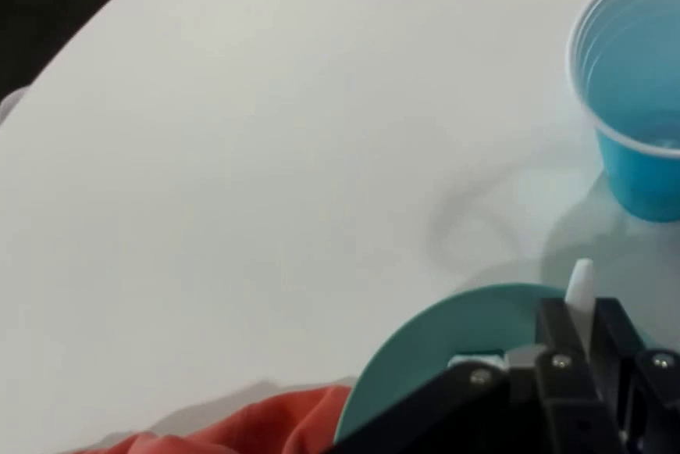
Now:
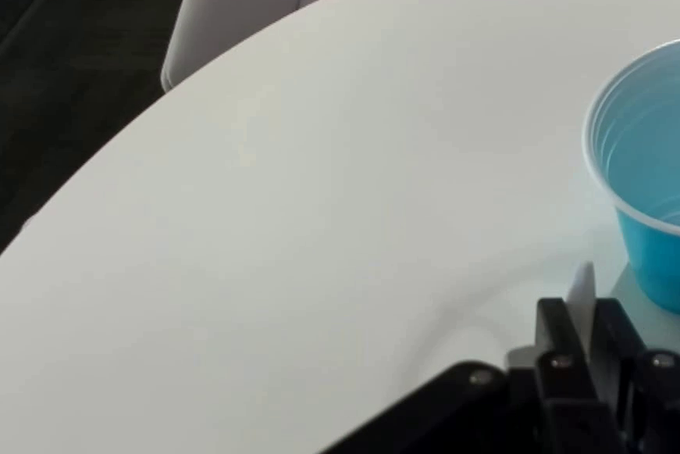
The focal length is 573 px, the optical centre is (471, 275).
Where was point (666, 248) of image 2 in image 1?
[638, 165]
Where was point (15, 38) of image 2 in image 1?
out of view
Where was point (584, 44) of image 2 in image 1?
out of view
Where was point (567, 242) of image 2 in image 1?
[546, 150]
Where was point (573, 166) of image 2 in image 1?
[555, 73]
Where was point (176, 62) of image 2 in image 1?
out of view
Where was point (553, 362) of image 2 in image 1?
on the gripper
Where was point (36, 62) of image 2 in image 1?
out of view
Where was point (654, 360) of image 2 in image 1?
on the gripper
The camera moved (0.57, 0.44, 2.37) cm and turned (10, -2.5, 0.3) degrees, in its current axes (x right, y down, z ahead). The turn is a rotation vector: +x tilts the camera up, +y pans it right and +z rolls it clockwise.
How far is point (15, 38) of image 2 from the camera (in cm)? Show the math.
In image 1: out of view, so can't triangulate
Estimated depth ≈ 247.3 cm
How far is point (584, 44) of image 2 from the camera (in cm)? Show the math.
In image 1: out of view, so can't triangulate
Estimated depth ≈ 41.6 cm
